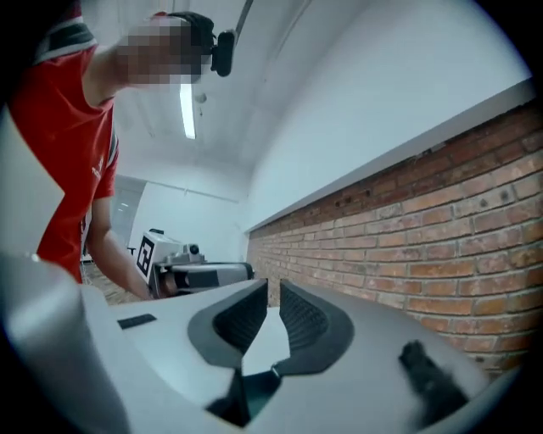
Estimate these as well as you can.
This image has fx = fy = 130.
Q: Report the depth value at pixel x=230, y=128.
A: 2.2 m.
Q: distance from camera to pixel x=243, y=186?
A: 3.2 m.
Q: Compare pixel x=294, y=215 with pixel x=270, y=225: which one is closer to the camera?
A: Pixel x=294, y=215.
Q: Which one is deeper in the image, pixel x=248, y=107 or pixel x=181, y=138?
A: Pixel x=181, y=138.
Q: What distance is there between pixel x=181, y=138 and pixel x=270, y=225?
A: 3.4 m.
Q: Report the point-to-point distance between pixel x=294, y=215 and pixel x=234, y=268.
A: 1.0 m.
